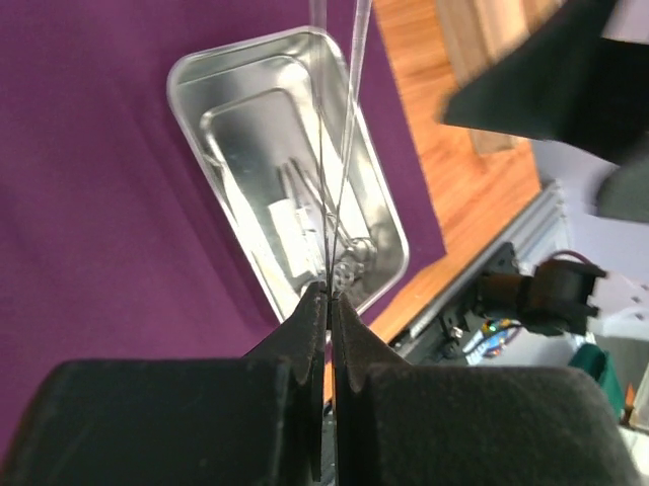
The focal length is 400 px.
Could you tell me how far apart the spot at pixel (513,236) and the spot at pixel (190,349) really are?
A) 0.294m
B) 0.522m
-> B)
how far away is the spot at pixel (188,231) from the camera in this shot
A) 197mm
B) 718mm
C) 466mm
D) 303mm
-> D)
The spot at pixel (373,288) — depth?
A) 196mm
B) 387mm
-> B)
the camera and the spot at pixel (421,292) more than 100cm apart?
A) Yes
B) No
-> B)
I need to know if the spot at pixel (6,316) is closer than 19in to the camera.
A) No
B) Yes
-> B)
